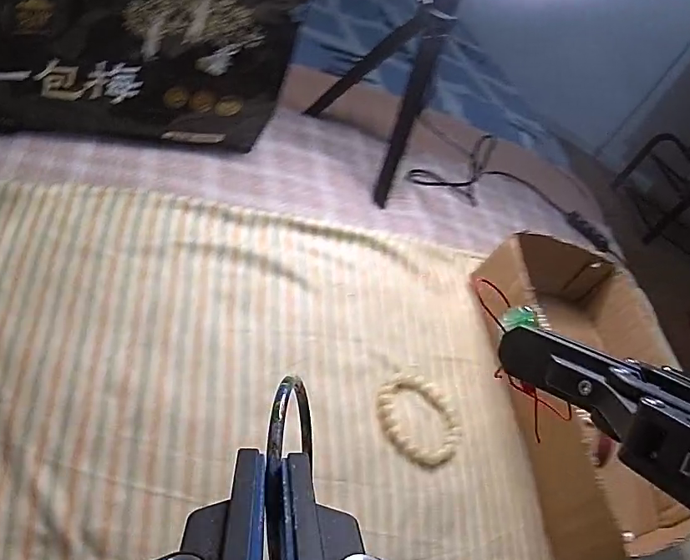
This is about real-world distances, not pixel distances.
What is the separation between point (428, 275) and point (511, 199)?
23.6cm

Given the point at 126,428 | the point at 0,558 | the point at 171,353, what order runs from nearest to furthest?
the point at 0,558 → the point at 126,428 → the point at 171,353

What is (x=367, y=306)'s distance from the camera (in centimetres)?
35.6

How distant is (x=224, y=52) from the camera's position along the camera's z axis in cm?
34.1

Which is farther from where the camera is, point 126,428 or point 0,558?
point 126,428

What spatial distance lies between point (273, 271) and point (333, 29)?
0.57 m

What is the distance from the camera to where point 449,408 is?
333mm

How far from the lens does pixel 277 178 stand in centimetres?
40.8

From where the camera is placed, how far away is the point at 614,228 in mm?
1696

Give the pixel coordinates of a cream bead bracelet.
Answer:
(419,423)

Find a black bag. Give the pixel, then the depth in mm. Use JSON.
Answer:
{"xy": [134, 52], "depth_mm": 315}

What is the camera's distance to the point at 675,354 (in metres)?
1.38

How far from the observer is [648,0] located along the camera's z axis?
5.065ft

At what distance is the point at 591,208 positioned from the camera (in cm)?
72.2

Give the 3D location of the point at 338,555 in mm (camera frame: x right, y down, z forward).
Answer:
(0, 46, 78)

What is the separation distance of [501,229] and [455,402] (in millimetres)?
247

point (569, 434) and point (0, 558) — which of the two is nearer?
point (0, 558)

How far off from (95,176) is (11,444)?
0.652ft

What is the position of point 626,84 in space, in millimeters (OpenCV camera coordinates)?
(1230, -855, 1865)
